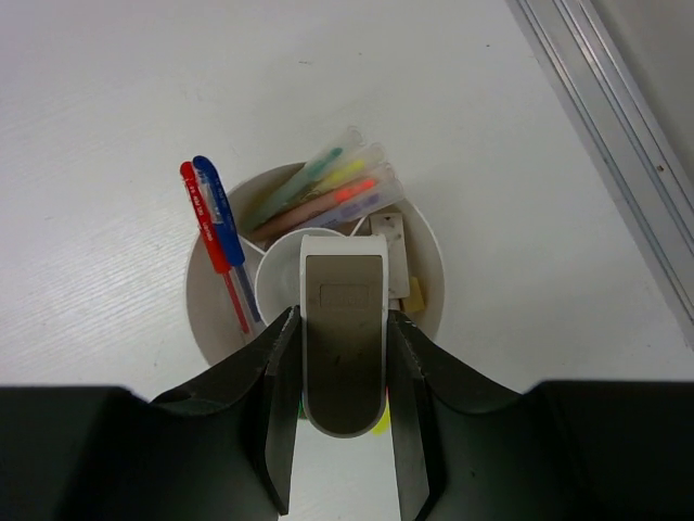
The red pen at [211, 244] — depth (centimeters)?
23.7 cm
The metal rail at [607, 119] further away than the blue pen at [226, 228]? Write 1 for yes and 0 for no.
1
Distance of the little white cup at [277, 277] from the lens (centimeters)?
22.5 cm
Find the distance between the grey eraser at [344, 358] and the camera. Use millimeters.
134 mm
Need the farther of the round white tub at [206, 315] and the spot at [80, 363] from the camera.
The spot at [80, 363]
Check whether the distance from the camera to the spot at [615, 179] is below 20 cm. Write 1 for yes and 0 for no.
0
